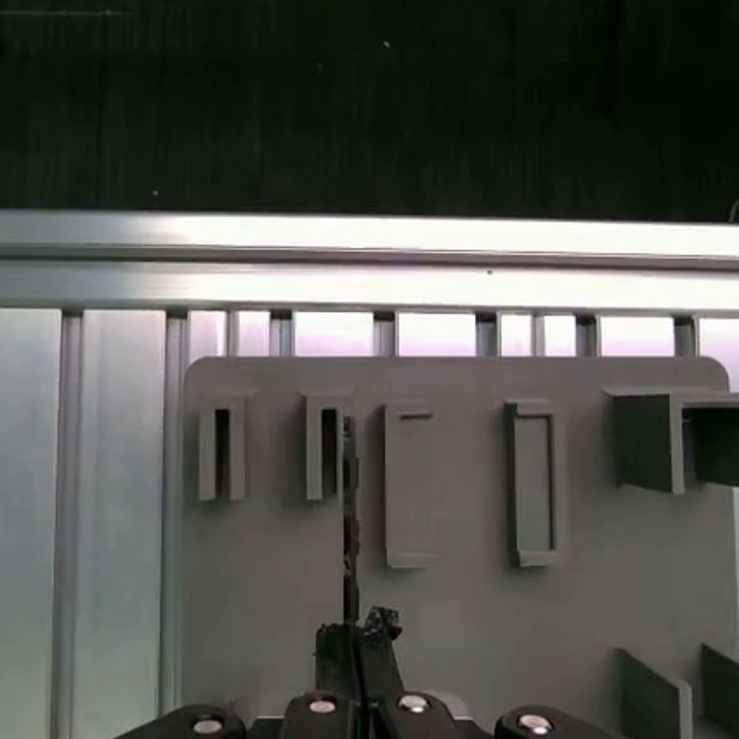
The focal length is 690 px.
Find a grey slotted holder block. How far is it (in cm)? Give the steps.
Pixel: (526, 566)
Opposite edges: (185, 553), (735, 556)
Apparent size = √((735 − 185)² + (556 − 553)²) = 550 px
Physical size ≈ 20.7 cm
Depth = focal length × physical size ÷ apparent size = 690 × 20.7 ÷ 550 = 26.0 cm
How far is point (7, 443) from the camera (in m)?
0.256
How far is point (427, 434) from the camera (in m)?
0.247
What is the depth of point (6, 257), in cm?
26.2
